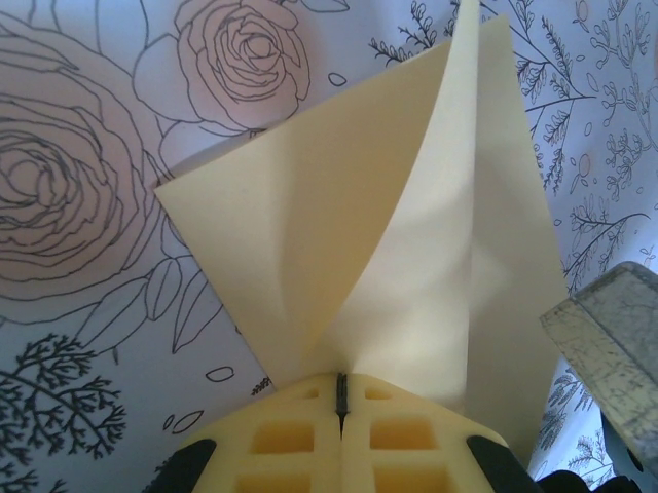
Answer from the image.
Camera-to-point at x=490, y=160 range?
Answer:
Estimated at 11.7 cm.
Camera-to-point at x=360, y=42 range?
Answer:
Estimated at 8.9 cm.
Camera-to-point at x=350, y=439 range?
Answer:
Estimated at 6.3 cm.
